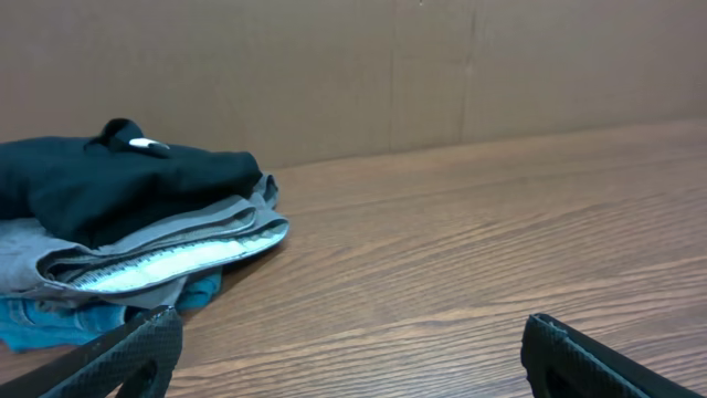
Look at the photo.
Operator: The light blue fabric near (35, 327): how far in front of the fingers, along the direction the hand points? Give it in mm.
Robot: 140 mm
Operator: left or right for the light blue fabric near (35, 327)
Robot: left
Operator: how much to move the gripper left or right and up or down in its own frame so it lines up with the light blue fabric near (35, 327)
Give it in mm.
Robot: left: 256 mm, down: 146 mm
